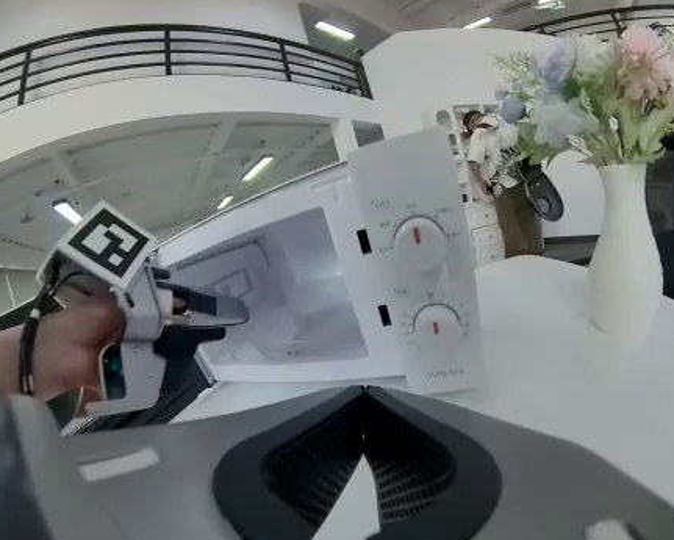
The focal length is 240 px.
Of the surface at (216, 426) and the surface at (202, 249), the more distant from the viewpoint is the surface at (202, 249).
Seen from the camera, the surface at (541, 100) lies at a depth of 14.1 cm.
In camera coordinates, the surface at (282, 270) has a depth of 53.2 cm.
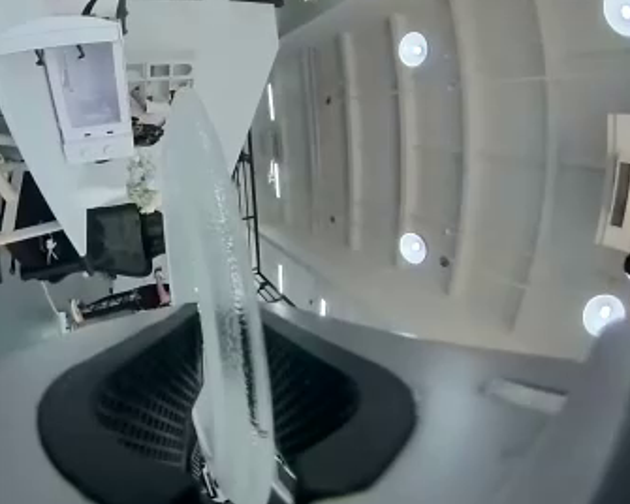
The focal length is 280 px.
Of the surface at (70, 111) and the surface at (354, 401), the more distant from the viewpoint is the surface at (70, 111).
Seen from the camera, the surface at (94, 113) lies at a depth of 65.3 cm.
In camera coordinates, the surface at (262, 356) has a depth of 11.0 cm.
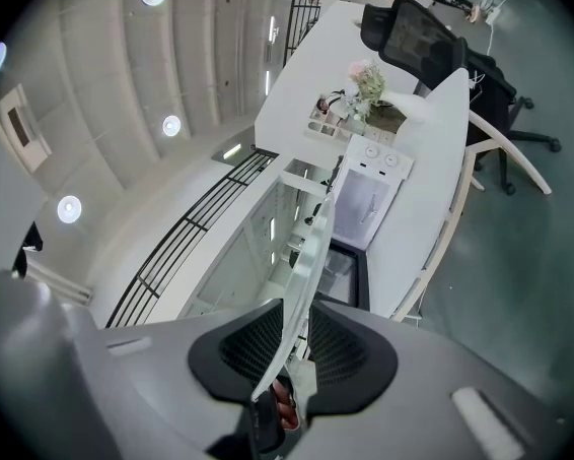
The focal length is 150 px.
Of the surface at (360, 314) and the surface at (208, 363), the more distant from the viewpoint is the surface at (360, 314).
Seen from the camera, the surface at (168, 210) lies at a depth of 279.5 cm.
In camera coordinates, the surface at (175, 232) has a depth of 263.9 cm.
